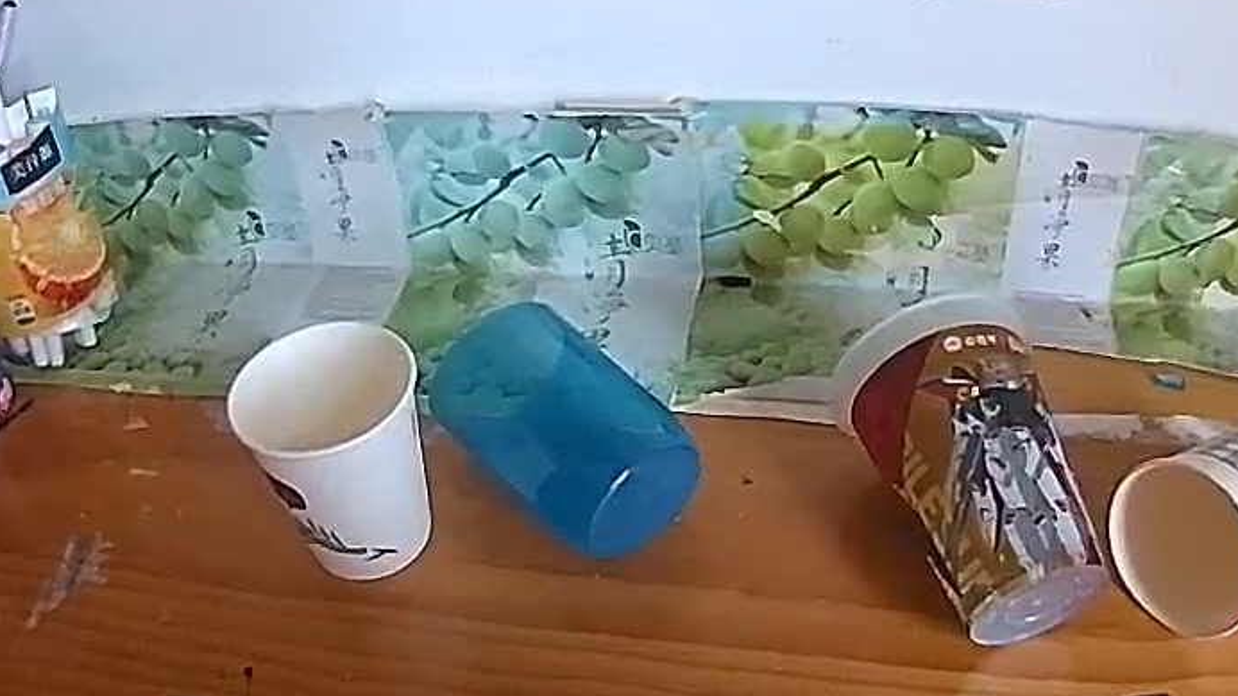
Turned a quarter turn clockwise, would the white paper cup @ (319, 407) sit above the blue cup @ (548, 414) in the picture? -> Yes.
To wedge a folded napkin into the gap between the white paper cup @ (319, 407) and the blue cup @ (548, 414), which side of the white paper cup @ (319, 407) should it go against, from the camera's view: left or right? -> Right.
